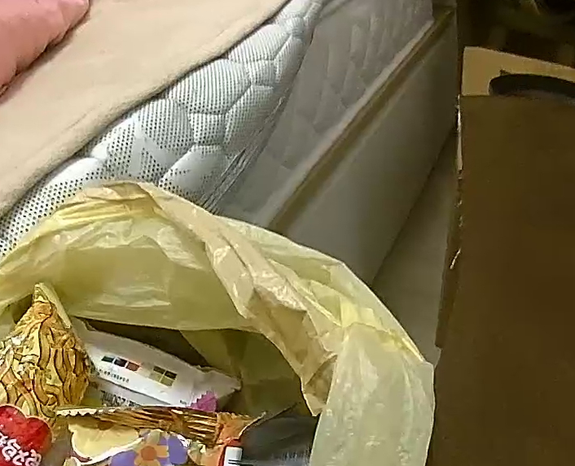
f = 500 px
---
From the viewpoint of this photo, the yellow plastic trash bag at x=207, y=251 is 15 cm away.
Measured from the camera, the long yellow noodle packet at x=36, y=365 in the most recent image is 16 cm away.
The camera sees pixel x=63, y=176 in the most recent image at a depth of 27 cm.
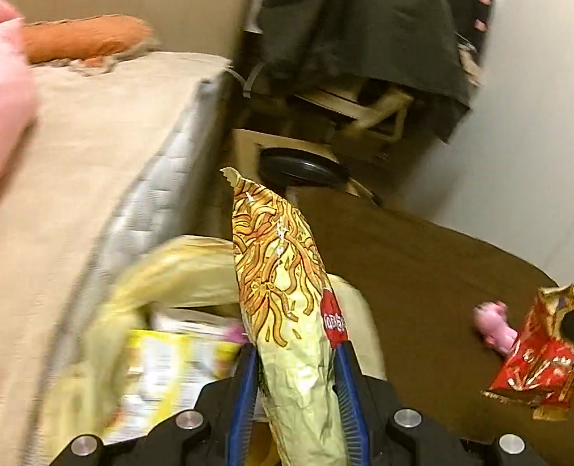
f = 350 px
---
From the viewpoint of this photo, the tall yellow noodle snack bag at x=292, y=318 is 11 cm away.
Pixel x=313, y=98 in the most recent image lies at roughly 107 cm from the camera.
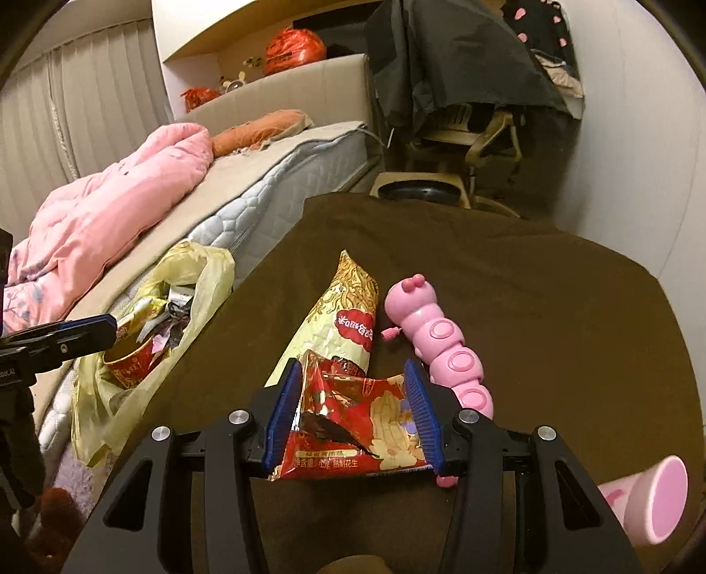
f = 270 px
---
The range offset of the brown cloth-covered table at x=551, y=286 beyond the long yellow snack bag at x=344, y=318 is 4 cm.
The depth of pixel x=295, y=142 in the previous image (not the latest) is 111 cm.
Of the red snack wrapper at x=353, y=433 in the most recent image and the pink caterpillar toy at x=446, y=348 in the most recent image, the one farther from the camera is the pink caterpillar toy.
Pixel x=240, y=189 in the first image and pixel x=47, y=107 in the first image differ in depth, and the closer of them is pixel x=47, y=107 in the first image.
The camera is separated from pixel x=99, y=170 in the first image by 28 cm.
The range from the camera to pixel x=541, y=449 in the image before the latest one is 22 cm.
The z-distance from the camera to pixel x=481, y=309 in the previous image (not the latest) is 32 cm.
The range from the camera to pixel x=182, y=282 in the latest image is 32 cm.
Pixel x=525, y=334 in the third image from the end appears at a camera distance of 14 cm.
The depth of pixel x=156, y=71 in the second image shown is 76 cm.
